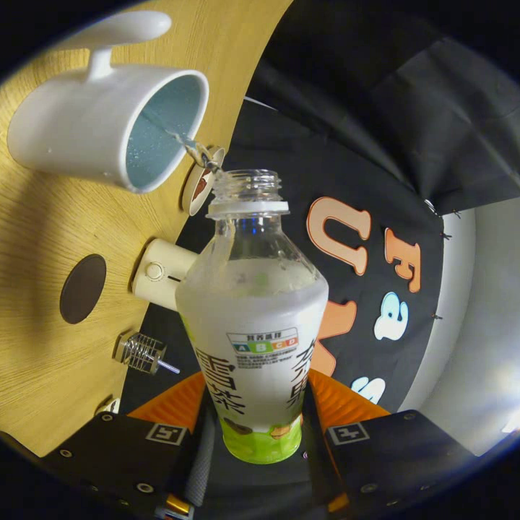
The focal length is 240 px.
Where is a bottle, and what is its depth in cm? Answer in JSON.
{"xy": [252, 289], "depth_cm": 7.3}
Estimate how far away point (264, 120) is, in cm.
80.8
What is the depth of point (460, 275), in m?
1.24
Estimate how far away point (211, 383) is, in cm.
9.2
